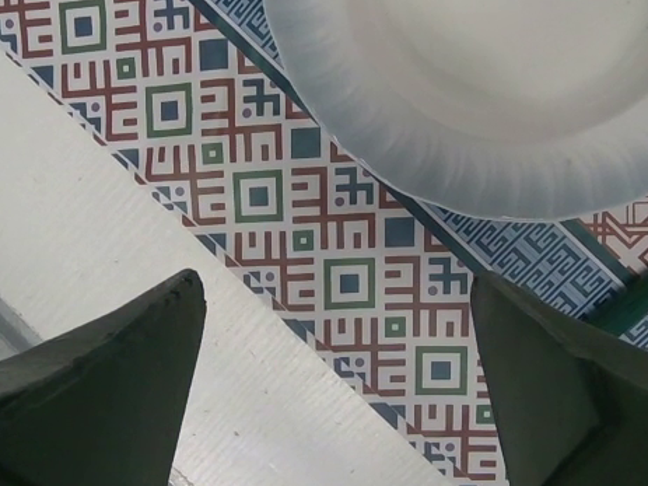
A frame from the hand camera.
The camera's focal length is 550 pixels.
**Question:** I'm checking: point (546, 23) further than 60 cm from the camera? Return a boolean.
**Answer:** false

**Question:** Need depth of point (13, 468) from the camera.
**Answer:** I'd estimate 6.7 cm.

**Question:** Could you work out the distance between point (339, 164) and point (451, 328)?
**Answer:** Estimated: 9.6 cm.

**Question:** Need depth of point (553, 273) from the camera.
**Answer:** Roughly 25.2 cm.

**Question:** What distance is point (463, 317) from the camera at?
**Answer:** It's 26.2 cm away.

